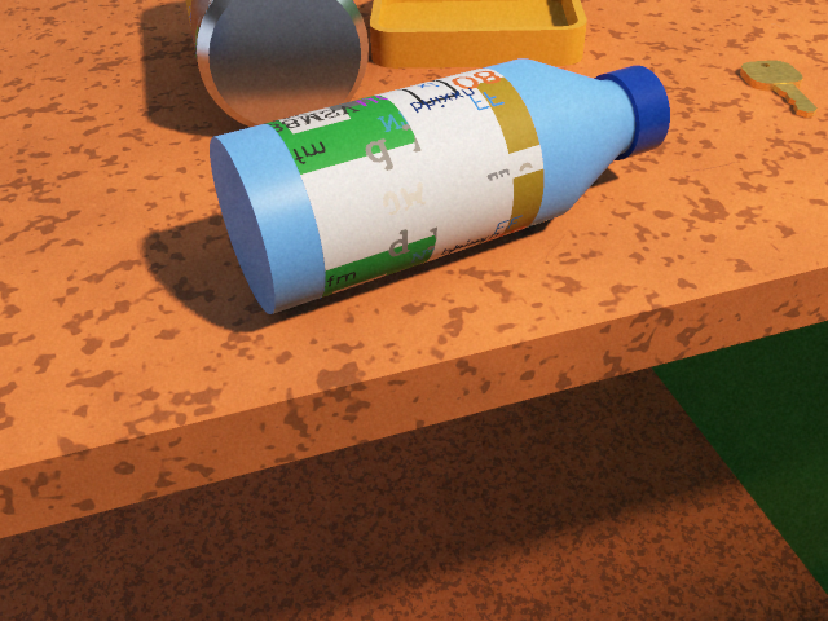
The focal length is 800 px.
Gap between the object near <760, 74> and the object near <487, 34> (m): 0.07m
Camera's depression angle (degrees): 41°
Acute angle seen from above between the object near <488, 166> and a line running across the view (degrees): 27°
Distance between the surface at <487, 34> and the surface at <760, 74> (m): 0.12m
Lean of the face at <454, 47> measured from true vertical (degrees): 0°
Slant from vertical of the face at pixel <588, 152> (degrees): 14°
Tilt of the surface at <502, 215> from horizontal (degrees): 79°
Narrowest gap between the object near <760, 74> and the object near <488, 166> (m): 0.09m
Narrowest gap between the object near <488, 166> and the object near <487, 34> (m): 0.08m
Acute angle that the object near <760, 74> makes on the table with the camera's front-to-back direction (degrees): 4°
